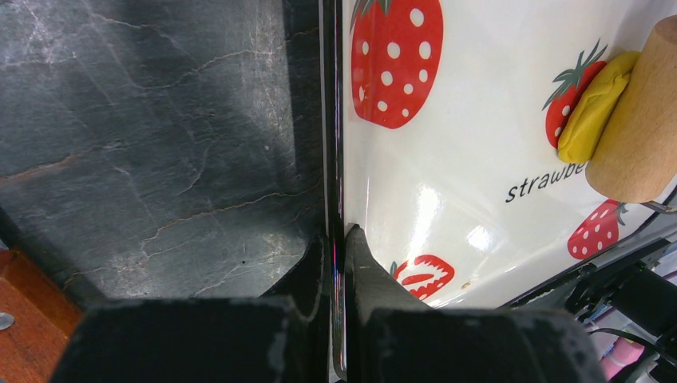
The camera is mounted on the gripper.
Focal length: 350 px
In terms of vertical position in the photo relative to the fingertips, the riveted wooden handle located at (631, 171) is further up.
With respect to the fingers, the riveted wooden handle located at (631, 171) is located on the right.
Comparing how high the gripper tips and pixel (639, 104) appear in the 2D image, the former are lower.
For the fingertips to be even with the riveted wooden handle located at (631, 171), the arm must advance 4.8 centimetres.
